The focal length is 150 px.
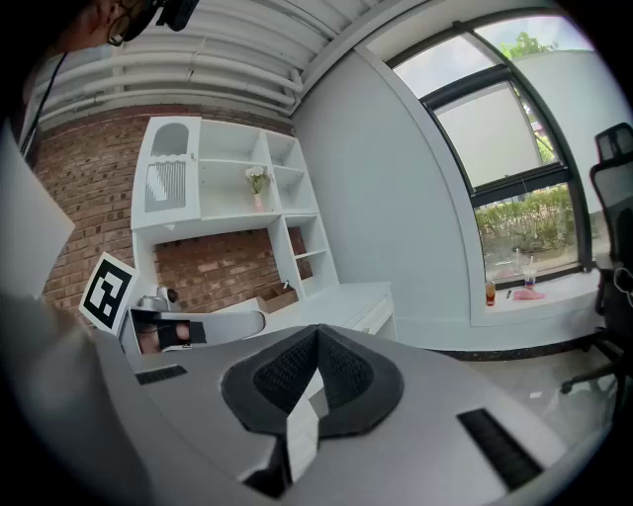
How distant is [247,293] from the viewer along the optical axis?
90.4cm

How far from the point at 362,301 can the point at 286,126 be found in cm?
200.7

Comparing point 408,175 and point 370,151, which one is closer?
point 408,175

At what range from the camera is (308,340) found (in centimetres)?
9.3

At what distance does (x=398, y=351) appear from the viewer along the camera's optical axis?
63mm

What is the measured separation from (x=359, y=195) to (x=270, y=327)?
1.070 m

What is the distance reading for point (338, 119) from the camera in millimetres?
1075

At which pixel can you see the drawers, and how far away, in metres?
(374, 314), 0.597 metres

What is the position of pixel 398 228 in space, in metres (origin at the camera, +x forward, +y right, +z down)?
(0.945, 0.550, -0.150)

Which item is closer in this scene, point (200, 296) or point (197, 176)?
point (197, 176)

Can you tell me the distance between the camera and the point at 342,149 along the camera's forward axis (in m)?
1.126

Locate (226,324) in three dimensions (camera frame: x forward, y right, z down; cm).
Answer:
(12.2, -8.8, 7.1)

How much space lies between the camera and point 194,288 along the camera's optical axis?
2.315ft

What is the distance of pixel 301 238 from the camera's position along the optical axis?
4.098 feet

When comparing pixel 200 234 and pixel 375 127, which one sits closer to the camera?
pixel 200 234

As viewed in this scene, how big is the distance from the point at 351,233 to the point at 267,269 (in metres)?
0.727

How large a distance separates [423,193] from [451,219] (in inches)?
9.18

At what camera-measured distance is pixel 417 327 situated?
3.011ft
